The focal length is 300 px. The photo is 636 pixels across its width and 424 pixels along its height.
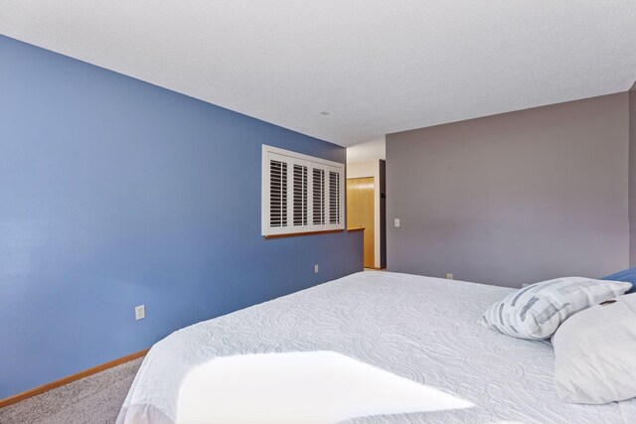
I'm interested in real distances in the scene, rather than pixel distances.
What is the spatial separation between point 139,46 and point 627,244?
4459 millimetres

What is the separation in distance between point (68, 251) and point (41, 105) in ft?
3.33

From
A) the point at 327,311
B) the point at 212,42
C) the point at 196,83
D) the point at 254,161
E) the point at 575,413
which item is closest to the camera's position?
the point at 575,413

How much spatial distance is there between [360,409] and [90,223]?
237 centimetres

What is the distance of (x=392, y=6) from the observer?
166 cm

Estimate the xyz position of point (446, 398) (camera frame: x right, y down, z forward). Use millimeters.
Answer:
(373, 541, 883)

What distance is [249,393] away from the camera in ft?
3.11

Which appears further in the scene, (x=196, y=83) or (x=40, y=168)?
(x=196, y=83)

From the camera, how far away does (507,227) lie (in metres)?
3.47

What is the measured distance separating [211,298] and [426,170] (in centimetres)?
305

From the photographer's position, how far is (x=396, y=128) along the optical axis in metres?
4.06

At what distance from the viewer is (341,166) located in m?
4.93

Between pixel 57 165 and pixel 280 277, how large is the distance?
248 centimetres

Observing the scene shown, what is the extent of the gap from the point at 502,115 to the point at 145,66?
3.60 metres

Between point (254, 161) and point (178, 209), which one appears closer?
point (178, 209)

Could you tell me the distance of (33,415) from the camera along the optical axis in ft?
5.94

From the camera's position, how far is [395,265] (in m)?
4.30

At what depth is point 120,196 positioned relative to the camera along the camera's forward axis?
2.45 m

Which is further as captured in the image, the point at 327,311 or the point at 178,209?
the point at 178,209

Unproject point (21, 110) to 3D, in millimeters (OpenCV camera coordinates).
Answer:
(-1933, -660, 1984)

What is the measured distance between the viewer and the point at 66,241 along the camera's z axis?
2168mm

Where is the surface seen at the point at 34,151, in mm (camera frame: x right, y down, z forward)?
(-1892, -404, 2031)

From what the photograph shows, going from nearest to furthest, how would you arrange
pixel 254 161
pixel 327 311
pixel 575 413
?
pixel 575 413, pixel 327 311, pixel 254 161
